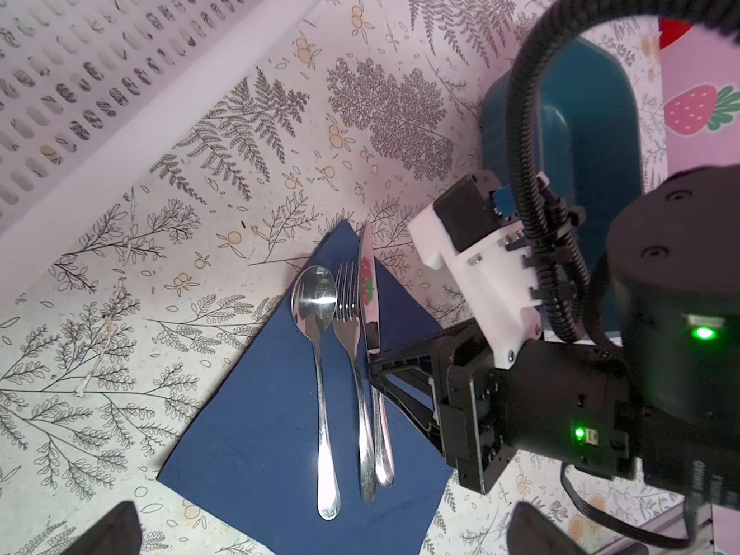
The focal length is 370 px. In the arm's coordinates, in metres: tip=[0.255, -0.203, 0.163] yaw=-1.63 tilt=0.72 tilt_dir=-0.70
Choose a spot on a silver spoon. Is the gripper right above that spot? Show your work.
Silver spoon: at (314, 299)
Where the gripper would land: (204, 419)
Error right in the picture ≈ 0.067 m
Error up in the picture ≈ 0.071 m
Picture right, in the arm's axes = (cos(yaw), sin(yaw)) = (cos(-1.63), sin(-1.63)) = (-0.059, -0.998)
Picture up, in the arm's axes = (-sin(yaw), cos(yaw)) = (0.998, -0.059)
Move = error right × picture right + error up × picture up = 0.067 × (-0.059, -0.998) + 0.071 × (0.998, -0.059) = (0.067, -0.071) m
Target = tip + move = (0.255, -0.203) + (0.067, -0.071) = (0.322, -0.274) m
Length of the move = √(0.067² + (-0.071)²) = 0.098 m
Lined up (within 0.02 m)? 0.098 ≥ 0.02, so no
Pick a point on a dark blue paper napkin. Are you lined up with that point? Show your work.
Dark blue paper napkin: at (239, 464)
Where the gripper would land: (204, 419)
Error right in the picture ≈ 0.022 m
Error up in the picture ≈ -0.028 m
Picture right, in the arm's axes = (cos(yaw), sin(yaw)) = (cos(-1.63), sin(-1.63)) = (-0.059, -0.998)
Picture up, in the arm's axes = (-sin(yaw), cos(yaw)) = (0.998, -0.059)
Move = error right × picture right + error up × picture up = 0.022 × (-0.059, -0.998) + (-0.028) × (0.998, -0.059) = (-0.029, -0.020) m
Target = tip + move = (0.255, -0.203) + (-0.029, -0.020) = (0.226, -0.223) m
Length of the move = √((-0.029)² + (-0.020)²) = 0.035 m
Lined up (within 0.02 m)? 0.035 ≥ 0.02, so no
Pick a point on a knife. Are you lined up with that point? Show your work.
Knife: at (369, 292)
Where the gripper would land: (204, 419)
Error right in the picture ≈ 0.118 m
Error up in the picture ≈ 0.079 m
Picture right, in the arm's axes = (cos(yaw), sin(yaw)) = (cos(-1.63), sin(-1.63)) = (-0.059, -0.998)
Picture up, in the arm's axes = (-sin(yaw), cos(yaw)) = (0.998, -0.059)
Move = error right × picture right + error up × picture up = 0.118 × (-0.059, -0.998) + 0.079 × (0.998, -0.059) = (0.072, -0.122) m
Target = tip + move = (0.255, -0.203) + (0.072, -0.122) = (0.327, -0.325) m
Length of the move = √(0.072² + (-0.122)²) = 0.142 m
Lined up (within 0.02 m)? 0.142 ≥ 0.02, so no
